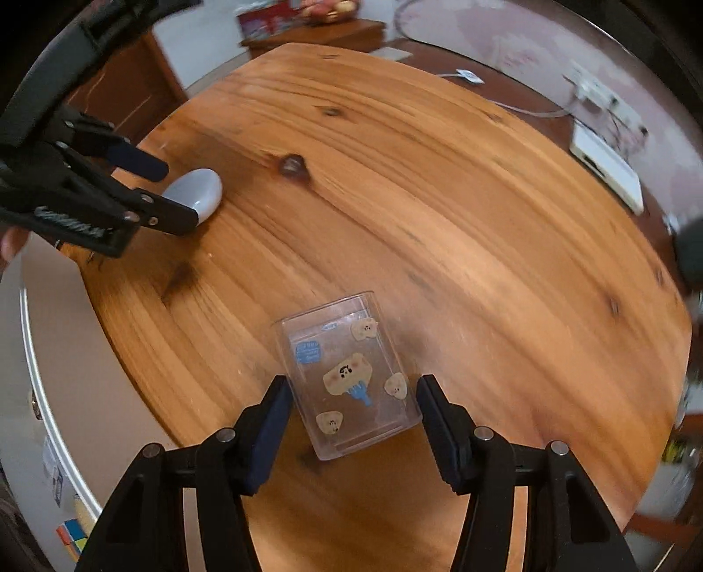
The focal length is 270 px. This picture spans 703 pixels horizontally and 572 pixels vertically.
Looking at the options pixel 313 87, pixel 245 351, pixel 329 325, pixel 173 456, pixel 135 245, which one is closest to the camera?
pixel 173 456

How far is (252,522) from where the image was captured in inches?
4.49

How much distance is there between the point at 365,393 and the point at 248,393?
68 mm

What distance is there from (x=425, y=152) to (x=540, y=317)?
13.6 cm

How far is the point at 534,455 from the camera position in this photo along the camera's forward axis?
2.51 inches

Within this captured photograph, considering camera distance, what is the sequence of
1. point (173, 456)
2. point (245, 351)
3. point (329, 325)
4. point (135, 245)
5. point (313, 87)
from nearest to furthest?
1. point (173, 456)
2. point (329, 325)
3. point (245, 351)
4. point (135, 245)
5. point (313, 87)

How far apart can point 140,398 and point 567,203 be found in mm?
345

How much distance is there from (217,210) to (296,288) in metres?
0.088

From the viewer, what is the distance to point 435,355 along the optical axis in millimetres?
134

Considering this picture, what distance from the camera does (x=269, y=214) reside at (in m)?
0.158

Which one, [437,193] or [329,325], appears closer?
[329,325]

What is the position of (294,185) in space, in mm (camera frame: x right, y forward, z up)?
(-41, 163, 83)

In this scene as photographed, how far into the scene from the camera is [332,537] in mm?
111

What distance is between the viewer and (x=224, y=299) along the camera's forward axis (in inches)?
5.75

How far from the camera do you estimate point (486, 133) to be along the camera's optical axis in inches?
6.78

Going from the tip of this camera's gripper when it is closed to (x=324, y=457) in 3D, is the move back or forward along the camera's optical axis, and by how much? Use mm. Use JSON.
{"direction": "back", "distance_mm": 26}

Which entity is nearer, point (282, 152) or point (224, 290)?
point (224, 290)

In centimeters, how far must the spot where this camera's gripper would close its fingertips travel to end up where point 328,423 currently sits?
3.0

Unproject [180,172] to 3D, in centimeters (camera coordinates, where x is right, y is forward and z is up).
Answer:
(-15.2, 17.6, 12.0)

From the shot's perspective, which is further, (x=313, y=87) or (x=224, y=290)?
(x=313, y=87)

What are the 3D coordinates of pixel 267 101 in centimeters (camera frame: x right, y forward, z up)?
(-8.5, 19.4, 20.2)

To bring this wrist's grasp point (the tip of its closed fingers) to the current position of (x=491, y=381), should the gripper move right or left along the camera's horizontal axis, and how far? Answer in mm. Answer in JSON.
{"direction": "right", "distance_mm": 72}

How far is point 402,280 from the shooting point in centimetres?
14.4

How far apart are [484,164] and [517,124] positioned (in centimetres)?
9.0

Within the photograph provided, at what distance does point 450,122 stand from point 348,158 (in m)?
0.098

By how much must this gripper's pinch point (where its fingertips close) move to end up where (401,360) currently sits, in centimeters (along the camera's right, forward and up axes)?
(2.2, 0.5, 1.2)

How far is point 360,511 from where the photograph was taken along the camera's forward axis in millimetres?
115
